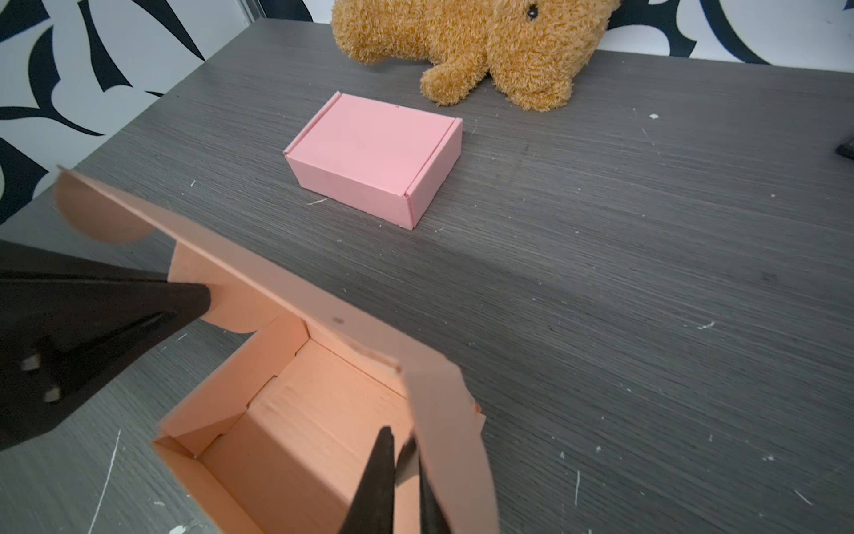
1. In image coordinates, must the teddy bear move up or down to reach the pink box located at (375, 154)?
down
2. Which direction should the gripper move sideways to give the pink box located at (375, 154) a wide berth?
right
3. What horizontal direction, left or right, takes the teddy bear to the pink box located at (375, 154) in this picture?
left
